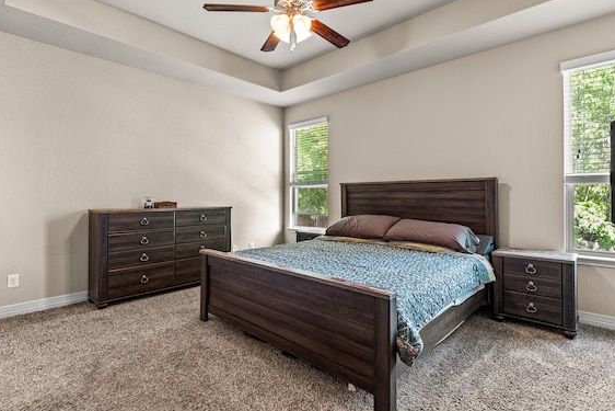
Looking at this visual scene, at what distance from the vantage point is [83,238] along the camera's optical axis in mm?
3512

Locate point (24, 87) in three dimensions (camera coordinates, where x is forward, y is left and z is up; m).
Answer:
(3.13, 2.63, 1.11)

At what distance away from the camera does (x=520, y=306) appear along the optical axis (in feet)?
8.62

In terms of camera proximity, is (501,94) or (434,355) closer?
(434,355)

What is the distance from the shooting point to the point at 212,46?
3830 millimetres

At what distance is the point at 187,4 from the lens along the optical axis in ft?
9.87

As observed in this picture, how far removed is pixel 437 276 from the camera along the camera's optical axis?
211 centimetres

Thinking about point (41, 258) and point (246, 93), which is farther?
point (246, 93)

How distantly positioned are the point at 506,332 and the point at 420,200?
155 cm

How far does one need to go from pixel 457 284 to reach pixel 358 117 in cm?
278

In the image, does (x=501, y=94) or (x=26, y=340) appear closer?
(x=26, y=340)

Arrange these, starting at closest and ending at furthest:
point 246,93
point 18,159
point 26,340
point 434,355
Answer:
point 434,355
point 26,340
point 18,159
point 246,93

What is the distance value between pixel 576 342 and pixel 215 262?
284 cm

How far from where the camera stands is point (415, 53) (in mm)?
3280

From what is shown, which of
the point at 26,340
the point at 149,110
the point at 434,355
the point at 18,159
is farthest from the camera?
the point at 149,110

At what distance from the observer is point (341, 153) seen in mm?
4600

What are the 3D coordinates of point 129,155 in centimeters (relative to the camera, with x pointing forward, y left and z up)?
(381, 203, 58)

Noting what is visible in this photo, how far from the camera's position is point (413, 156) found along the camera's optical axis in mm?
3833

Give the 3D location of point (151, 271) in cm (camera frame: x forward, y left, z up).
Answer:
(355, 164, -69)

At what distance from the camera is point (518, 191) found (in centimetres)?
305

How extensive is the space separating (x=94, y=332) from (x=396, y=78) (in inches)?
158

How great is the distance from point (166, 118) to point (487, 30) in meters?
3.62

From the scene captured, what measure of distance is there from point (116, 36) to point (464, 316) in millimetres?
3915
